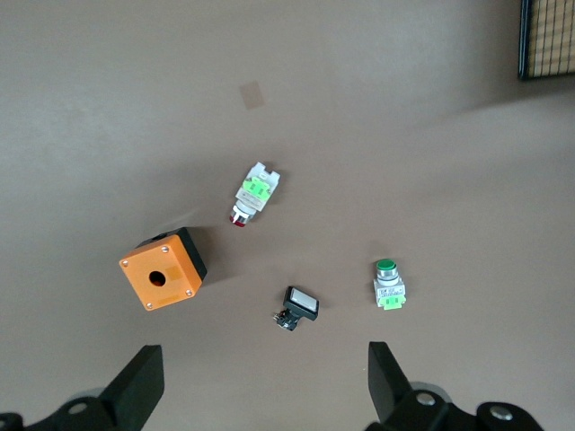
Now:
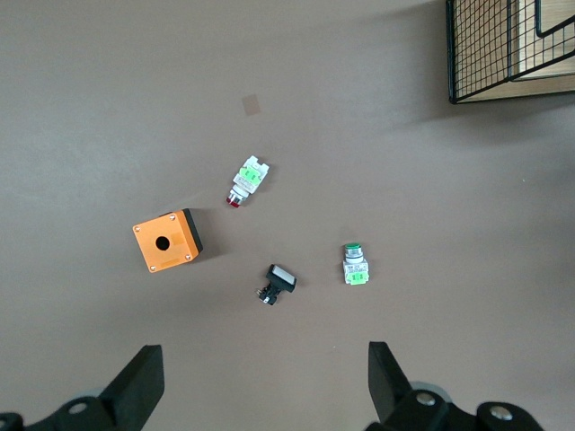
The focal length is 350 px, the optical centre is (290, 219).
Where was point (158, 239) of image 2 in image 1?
[151, 274]
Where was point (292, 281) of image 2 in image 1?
[314, 307]
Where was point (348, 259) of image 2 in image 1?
[380, 280]
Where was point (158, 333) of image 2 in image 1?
[166, 361]
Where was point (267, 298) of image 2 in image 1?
[286, 324]
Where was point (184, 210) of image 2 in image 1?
[180, 232]
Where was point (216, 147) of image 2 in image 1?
[212, 153]
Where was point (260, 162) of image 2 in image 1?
[268, 171]
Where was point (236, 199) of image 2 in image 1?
[241, 218]
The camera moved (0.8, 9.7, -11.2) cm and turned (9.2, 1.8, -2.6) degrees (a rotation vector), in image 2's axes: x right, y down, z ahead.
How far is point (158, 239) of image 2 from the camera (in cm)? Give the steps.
Same point in image 1: (151, 274)
Lens distortion: small
Corrected for the turn = (151, 274) rotated by (-9.2, -1.8, 2.6) degrees = (129, 328)
Parallax in y = 328 − 239 = 89 px
Pixels from centre = 328 − 219 = 109 px
Depth = (focal length × move down − pixels from centre × move ahead) ÷ parallax = (350 × 9.7 − 109 × (-11.2)) ÷ 89 = (3395 − (-1220.8)) ÷ 89 = 4615.8 ÷ 89 = 51.9 cm
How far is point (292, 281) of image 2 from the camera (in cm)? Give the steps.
Same point in image 1: (314, 307)
Lens distortion: small
Corrected for the turn = (314, 307) rotated by (-9.2, -1.8, 2.6) degrees = (298, 370)
Parallax in y = 370 − 281 = 89 px
Pixels from centre = 370 − 219 = 151 px
Depth = (focal length × move down − pixels from centre × move ahead) ÷ parallax = (350 × 9.7 − 151 × (-11.2)) ÷ 89 = (3395 − (-1691.2)) ÷ 89 = 5086.2 ÷ 89 = 57.1 cm
